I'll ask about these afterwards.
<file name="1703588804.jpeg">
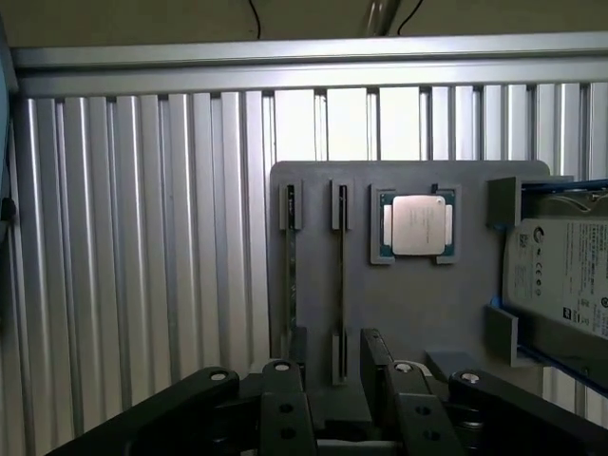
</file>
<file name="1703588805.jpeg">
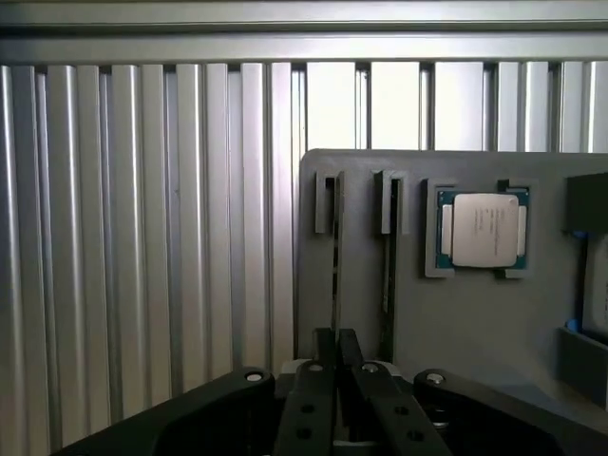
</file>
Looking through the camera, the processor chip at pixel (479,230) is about 21 cm away.
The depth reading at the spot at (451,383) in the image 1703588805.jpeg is 10 cm.
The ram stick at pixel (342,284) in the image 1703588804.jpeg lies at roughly 27 cm from the camera.
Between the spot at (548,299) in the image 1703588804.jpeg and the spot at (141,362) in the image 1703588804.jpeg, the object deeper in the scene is the spot at (141,362) in the image 1703588804.jpeg.
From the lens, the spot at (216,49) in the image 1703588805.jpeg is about 23 cm away.
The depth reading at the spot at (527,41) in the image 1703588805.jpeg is 23 cm.
